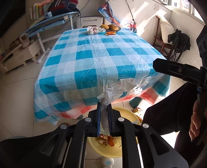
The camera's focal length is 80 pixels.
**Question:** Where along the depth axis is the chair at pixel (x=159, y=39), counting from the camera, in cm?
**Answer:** ~91.8cm

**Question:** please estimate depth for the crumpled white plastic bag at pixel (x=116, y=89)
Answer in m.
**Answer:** ~0.120m

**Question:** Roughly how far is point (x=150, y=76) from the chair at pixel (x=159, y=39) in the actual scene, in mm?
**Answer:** ~1248mm

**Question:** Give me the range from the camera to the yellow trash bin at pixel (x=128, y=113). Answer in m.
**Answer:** ~0.319m

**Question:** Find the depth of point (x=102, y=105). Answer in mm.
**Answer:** ~110mm

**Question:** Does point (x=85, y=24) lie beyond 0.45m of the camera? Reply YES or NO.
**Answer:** YES

